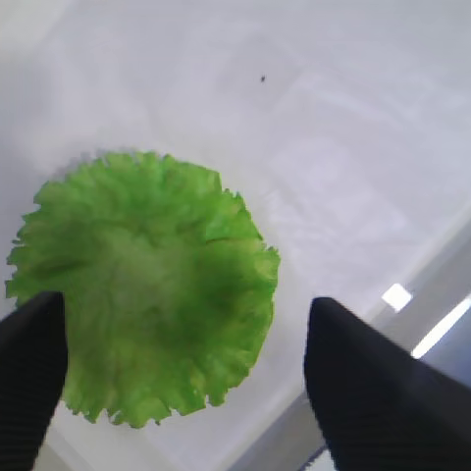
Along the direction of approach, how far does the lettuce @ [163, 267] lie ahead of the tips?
The fingertips would draw even with the lettuce @ [163, 267] after a forward move of 75 mm.
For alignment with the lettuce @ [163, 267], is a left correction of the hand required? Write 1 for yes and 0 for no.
1
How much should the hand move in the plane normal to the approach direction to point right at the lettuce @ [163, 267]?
In gripper coordinates, pointing the fingers straight at the lettuce @ [163, 267] calls for a shift of 12 mm to the left and 24 mm down.
